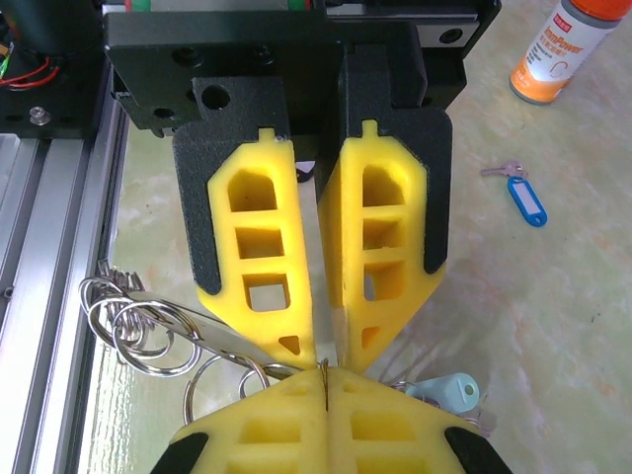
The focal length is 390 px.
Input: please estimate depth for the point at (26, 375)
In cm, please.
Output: 20.8
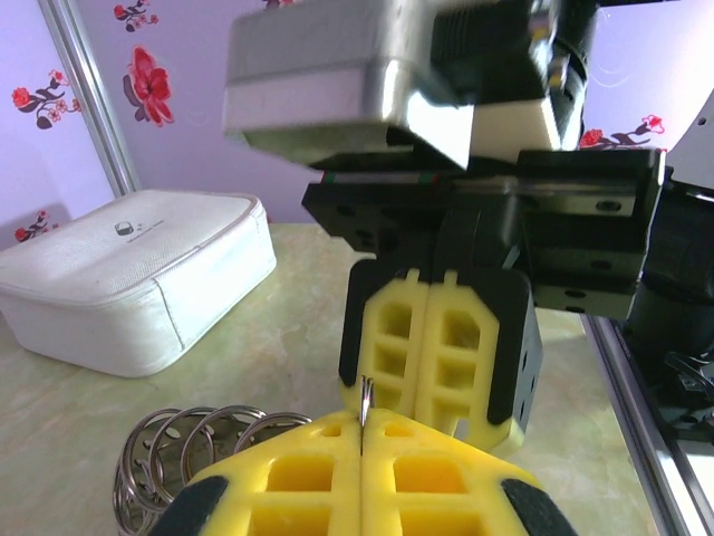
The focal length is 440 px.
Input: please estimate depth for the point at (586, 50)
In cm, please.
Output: 16.2
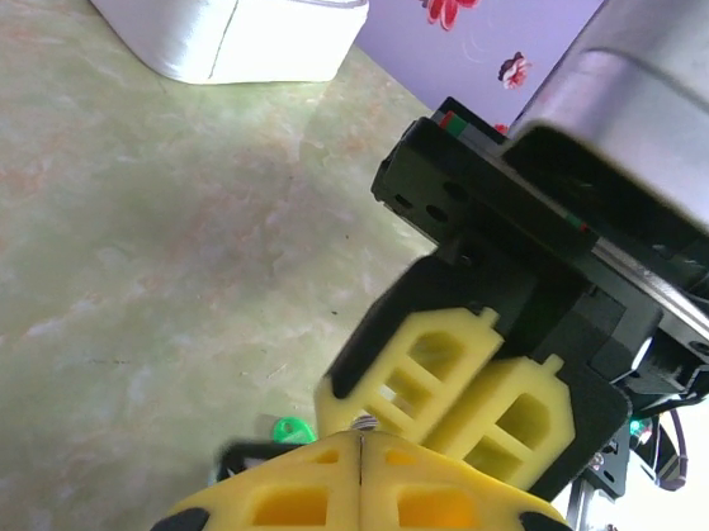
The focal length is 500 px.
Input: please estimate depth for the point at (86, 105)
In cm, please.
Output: 35.8
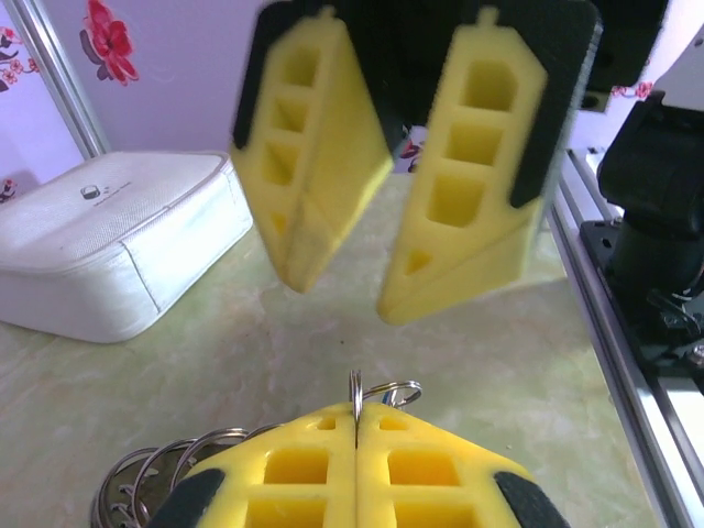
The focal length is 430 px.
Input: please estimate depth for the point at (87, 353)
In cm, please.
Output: 40.1
